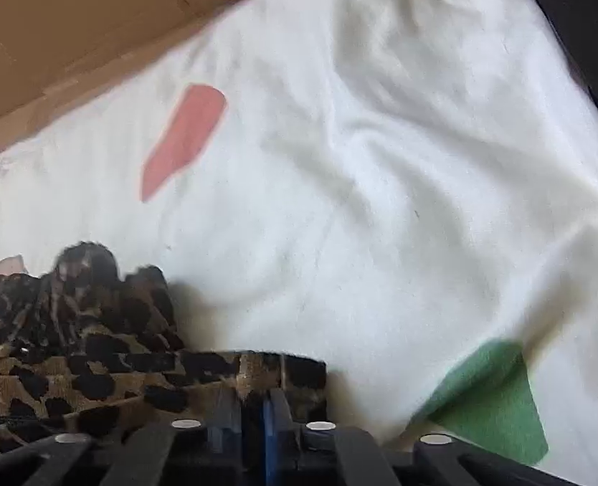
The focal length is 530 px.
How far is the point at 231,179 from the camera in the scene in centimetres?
26.8

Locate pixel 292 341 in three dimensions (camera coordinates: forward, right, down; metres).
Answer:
(0.209, -0.003, 0.039)

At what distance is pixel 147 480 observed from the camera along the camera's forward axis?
7.1 centimetres

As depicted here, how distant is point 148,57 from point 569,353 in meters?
0.39

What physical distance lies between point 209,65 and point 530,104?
202mm

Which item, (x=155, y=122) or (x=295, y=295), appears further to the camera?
(x=155, y=122)

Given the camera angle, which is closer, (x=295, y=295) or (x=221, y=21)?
(x=295, y=295)

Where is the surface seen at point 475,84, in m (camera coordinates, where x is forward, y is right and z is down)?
(0.224, 0.080, -0.072)

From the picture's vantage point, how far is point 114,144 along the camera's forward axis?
0.34 meters

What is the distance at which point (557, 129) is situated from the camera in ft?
0.63

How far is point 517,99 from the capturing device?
20.9cm

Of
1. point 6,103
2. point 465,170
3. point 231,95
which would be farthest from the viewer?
point 6,103

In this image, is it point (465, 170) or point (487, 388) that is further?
point (465, 170)

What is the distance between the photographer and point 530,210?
184 mm

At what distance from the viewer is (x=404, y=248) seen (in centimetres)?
20.1

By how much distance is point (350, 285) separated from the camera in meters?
0.21

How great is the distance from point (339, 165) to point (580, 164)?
4.13 inches

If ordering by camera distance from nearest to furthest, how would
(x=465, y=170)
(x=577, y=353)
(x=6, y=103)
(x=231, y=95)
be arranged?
(x=577, y=353) → (x=465, y=170) → (x=231, y=95) → (x=6, y=103)

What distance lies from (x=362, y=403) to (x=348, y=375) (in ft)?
0.04

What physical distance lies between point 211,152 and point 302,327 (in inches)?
4.89

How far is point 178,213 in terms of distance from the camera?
278 mm

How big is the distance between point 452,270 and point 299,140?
10.6 centimetres

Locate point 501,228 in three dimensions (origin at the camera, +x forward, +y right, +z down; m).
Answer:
(0.186, 0.075, -0.006)
